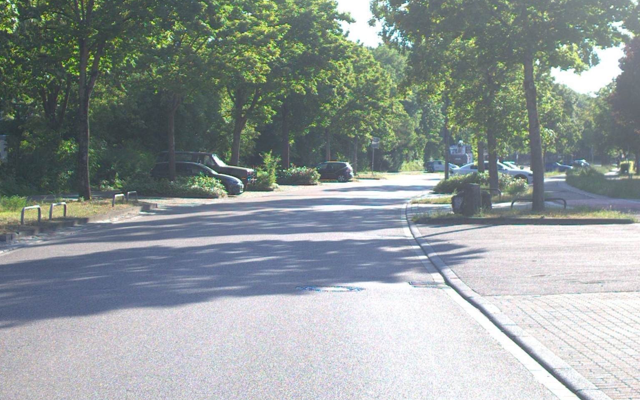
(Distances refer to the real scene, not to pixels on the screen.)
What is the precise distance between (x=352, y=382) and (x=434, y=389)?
1.98 feet

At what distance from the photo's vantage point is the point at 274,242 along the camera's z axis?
27.0 metres

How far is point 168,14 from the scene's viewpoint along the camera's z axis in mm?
42713

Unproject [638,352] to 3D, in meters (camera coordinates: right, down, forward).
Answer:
(2.60, 1.23, 11.69)

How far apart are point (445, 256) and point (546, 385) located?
13.9 metres

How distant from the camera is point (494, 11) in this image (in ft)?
111

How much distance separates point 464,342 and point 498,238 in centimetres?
1561

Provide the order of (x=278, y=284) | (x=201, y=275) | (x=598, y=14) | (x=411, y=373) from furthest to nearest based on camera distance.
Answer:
(x=598, y=14), (x=201, y=275), (x=278, y=284), (x=411, y=373)

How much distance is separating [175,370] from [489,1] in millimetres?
24533

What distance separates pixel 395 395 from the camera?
9.52 metres

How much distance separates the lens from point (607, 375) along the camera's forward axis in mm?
10522

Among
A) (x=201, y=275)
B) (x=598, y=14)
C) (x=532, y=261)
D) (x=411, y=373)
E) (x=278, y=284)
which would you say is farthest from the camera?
(x=598, y=14)

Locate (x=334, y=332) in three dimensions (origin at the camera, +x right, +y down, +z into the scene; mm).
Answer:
(132, 1200, 13041)

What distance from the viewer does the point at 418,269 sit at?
21333mm

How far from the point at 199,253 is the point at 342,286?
6448 mm

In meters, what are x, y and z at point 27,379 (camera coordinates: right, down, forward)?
(-2.02, 1.24, 9.92)

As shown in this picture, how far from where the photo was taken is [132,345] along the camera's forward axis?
1191 cm

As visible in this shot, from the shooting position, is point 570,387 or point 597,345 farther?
point 597,345

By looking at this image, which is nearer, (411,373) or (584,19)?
(411,373)

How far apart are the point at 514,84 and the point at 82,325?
4002cm

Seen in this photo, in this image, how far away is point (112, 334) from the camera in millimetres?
12616

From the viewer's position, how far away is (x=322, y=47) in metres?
73.5

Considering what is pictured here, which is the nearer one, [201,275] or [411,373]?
[411,373]
